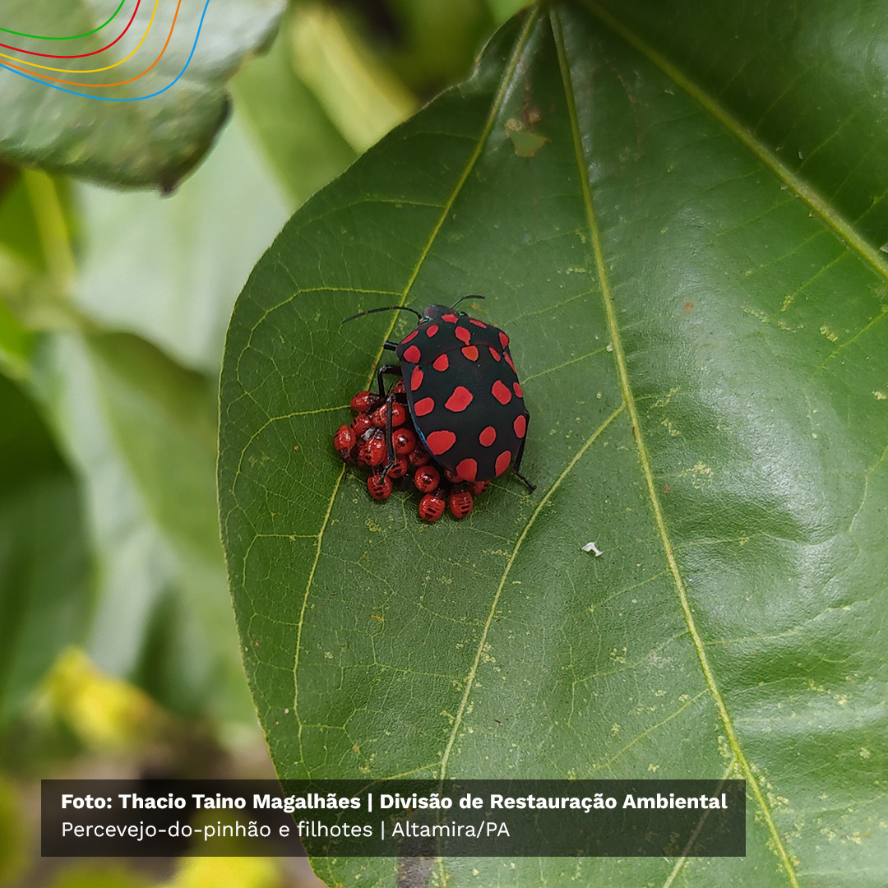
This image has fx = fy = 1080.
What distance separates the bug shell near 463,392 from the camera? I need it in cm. 8.5cm
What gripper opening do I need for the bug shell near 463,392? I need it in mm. 9mm
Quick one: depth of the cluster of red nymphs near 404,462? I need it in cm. 8.3cm
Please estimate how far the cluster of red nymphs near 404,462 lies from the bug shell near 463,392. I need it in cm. 0.7cm
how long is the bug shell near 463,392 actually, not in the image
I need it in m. 0.014m
